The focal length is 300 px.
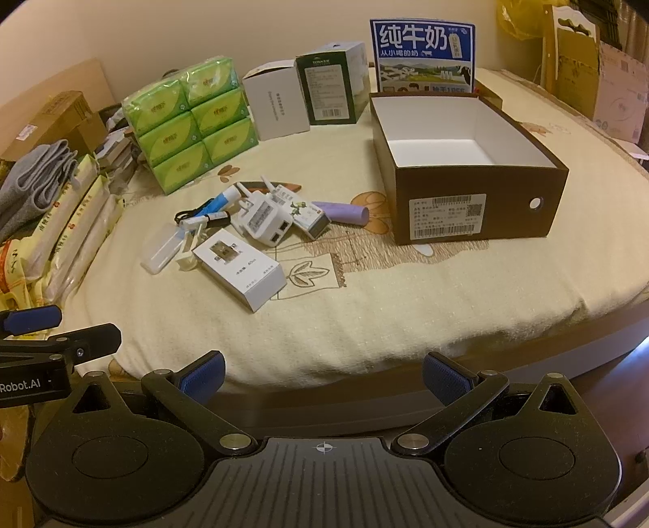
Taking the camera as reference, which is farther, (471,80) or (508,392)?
(471,80)

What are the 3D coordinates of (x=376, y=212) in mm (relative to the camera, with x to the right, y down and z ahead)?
(80, -106, 452)

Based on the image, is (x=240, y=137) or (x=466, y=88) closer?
(x=466, y=88)

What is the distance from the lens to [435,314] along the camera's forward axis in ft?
1.067

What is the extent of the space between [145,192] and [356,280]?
63.1 centimetres

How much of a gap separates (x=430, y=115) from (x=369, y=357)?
52.3 cm

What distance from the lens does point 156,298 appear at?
41.1 centimetres

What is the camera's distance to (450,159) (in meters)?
0.533

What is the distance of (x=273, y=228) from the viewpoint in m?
0.415

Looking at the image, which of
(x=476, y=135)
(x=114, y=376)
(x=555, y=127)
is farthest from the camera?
(x=555, y=127)

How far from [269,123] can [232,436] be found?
768mm

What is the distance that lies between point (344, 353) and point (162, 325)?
0.253 metres

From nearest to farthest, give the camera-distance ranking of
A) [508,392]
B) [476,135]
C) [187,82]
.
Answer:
[508,392] → [187,82] → [476,135]

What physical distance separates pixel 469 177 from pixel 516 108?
75.8 cm

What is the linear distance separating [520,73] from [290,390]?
5.726ft

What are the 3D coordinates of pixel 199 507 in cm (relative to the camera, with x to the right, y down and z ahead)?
(-2.1, 3.7, 3.7)

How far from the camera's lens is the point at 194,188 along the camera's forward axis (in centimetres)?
61.7

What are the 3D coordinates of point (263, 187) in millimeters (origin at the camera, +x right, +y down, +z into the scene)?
(-109, -170, 525)

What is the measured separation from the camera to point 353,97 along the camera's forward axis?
2.142 ft

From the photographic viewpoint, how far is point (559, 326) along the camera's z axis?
0.995 ft

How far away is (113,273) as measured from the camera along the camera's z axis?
47.4 centimetres

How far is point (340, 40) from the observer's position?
1040mm

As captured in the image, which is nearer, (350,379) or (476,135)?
(350,379)
